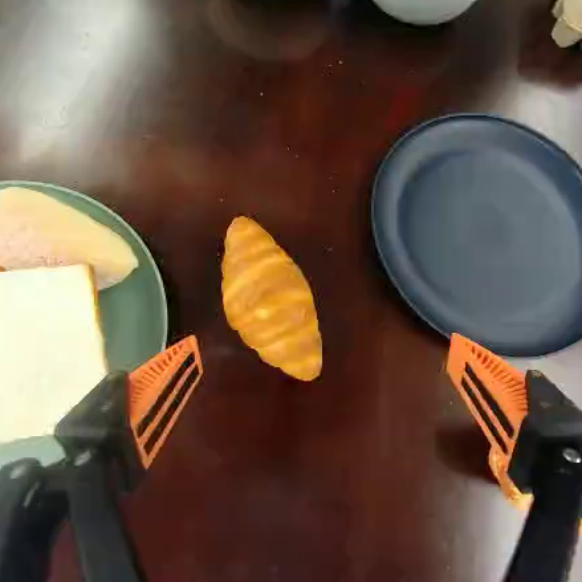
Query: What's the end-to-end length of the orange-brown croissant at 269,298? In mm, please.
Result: ~118 millimeters
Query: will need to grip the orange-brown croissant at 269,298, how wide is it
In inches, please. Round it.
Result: ~3 inches
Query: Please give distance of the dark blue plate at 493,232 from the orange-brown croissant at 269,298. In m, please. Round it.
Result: ~0.24 meters
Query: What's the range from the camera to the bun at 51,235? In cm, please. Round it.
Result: ~21 centimeters
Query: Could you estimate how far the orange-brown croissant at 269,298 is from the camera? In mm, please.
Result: ~232 millimeters
